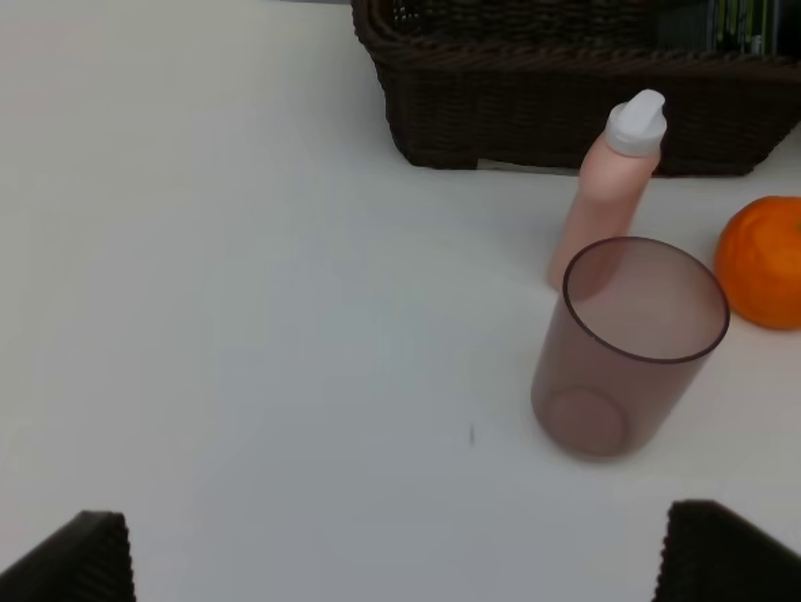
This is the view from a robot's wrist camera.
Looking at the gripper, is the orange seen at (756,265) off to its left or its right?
right
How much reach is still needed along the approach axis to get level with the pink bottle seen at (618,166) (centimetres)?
30.0 centimetres
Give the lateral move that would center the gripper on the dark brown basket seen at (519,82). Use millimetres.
79 millimetres right
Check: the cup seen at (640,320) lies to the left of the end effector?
no
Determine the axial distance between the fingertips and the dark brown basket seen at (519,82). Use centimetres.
37.1 centimetres
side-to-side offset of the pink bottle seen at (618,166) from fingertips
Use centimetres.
11.7 centimetres right
